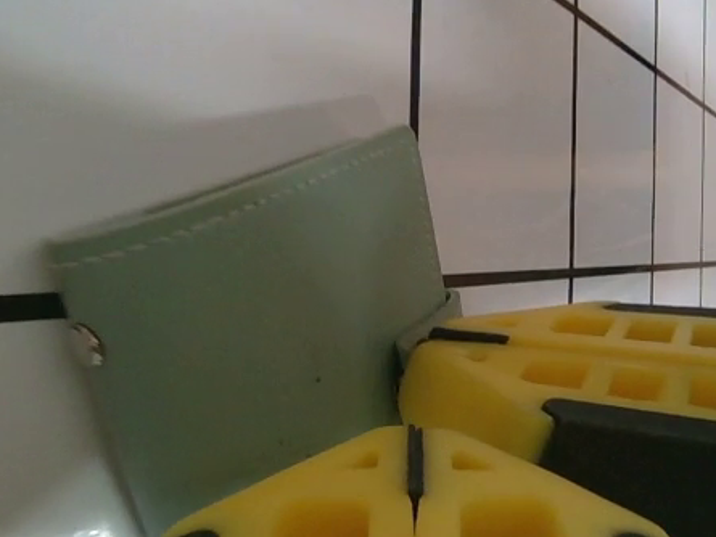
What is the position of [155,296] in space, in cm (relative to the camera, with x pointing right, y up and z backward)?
(-3.0, -0.4, -9.8)

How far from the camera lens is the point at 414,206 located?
133 millimetres

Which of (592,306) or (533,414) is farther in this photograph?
(592,306)

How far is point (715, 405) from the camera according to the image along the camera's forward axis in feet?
0.300

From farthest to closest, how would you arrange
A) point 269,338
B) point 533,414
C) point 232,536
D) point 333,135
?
point 333,135 → point 269,338 → point 533,414 → point 232,536

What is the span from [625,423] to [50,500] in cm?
8.3

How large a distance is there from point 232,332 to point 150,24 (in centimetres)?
5.3

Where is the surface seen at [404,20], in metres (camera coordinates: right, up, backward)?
(0.012, 0.062, -0.155)

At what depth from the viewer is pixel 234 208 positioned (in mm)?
105

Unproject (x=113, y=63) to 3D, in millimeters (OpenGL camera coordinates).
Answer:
(-39, 33, -102)

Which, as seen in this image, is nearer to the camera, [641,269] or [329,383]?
[329,383]

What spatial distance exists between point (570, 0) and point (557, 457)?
0.196m

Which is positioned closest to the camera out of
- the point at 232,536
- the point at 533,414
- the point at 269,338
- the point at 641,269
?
the point at 232,536

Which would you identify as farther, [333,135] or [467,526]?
[333,135]

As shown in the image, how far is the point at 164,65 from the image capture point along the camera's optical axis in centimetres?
10.9

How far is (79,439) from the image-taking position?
0.335 feet

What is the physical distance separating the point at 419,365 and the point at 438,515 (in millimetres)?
51

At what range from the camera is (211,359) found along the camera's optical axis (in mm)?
102

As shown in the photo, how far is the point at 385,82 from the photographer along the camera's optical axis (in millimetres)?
151

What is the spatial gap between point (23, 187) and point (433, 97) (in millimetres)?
104

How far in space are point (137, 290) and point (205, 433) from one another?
0.025 metres

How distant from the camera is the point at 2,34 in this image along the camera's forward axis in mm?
90

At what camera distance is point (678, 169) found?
0.339 metres
